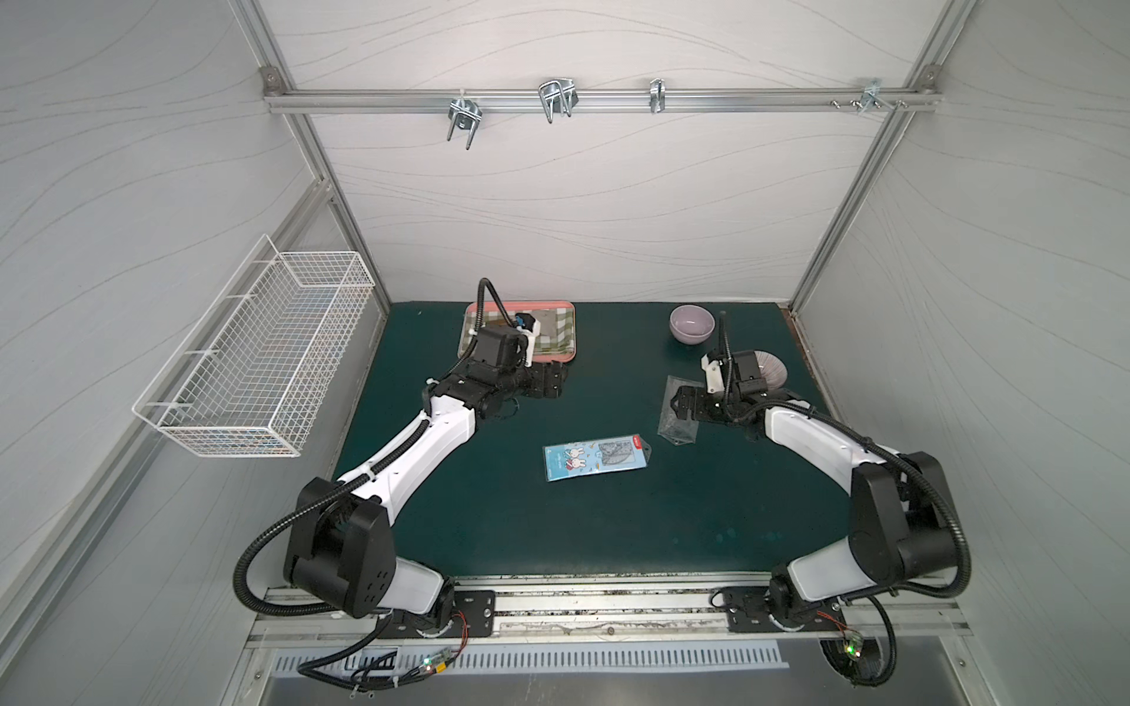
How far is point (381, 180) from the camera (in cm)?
96.7
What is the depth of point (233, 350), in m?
0.66
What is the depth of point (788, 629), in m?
0.73
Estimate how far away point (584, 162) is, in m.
0.95
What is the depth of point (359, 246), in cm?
106.9
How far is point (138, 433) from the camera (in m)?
0.54
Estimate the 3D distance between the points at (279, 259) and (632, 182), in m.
0.73
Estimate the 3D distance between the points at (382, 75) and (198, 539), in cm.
83.4
